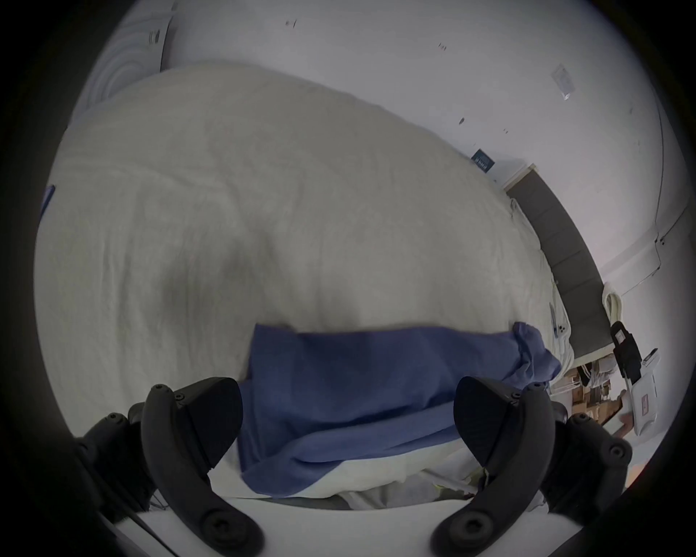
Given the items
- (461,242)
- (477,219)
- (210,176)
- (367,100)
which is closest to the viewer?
(210,176)

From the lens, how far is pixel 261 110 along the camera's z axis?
29.8 cm

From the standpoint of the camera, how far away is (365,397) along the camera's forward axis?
0.165 m

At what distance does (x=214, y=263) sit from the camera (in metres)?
0.160

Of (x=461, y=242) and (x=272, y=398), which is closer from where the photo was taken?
(x=272, y=398)

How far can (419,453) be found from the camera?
6.65 inches

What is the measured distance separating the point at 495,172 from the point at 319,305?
4.968ft

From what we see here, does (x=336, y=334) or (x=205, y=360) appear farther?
(x=336, y=334)

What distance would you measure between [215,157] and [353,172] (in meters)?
0.214

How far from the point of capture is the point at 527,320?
42.2cm

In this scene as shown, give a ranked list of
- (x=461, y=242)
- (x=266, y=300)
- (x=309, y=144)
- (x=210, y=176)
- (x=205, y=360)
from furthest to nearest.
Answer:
(x=461, y=242) > (x=309, y=144) > (x=210, y=176) > (x=266, y=300) > (x=205, y=360)

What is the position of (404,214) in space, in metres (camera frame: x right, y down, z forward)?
(0.092, -0.106, 0.319)

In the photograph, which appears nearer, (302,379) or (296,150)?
(302,379)

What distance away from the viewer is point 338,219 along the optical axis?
0.248 metres

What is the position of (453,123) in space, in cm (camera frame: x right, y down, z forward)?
(57.1, -84.8, 80.6)

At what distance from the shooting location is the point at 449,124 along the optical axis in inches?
32.21

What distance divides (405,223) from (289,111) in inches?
13.91

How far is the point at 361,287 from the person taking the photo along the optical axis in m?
0.220

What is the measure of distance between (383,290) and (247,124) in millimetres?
354

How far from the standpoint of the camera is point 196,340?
129mm

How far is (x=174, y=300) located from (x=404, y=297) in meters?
0.241

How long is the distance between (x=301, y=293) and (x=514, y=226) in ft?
3.229

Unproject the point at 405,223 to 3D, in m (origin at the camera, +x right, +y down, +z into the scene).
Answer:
(0.089, -0.088, 0.308)
